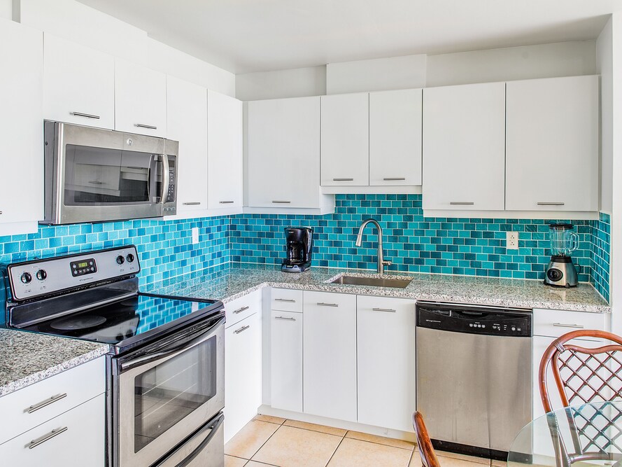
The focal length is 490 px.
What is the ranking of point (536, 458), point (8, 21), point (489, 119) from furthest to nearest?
point (489, 119) → point (8, 21) → point (536, 458)

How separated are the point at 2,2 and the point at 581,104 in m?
2.91

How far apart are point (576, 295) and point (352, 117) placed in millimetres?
1712

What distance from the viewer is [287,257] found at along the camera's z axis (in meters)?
3.52

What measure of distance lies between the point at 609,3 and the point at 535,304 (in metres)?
1.52

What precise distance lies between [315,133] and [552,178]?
1.50m

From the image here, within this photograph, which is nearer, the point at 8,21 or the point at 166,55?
the point at 8,21

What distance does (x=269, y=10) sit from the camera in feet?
8.05

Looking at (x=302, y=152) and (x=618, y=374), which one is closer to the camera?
(x=618, y=374)

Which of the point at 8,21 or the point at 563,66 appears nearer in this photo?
the point at 8,21

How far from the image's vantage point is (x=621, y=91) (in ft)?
8.14

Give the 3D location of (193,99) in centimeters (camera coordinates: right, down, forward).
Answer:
(-70, -80, 291)

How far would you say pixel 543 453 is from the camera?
1.52 m

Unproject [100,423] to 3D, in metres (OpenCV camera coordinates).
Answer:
(-0.80, 0.72, 1.85)

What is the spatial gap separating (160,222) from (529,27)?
246cm

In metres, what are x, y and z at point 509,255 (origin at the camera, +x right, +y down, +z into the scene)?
(1.30, 0.14, 3.20)

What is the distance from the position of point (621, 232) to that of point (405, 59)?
1.67 m

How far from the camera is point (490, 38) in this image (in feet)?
9.46

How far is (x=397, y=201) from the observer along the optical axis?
344cm

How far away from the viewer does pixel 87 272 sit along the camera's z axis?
2.49 meters

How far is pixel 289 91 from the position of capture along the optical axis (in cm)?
361

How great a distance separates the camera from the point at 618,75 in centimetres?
248

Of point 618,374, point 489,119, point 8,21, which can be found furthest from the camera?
point 489,119
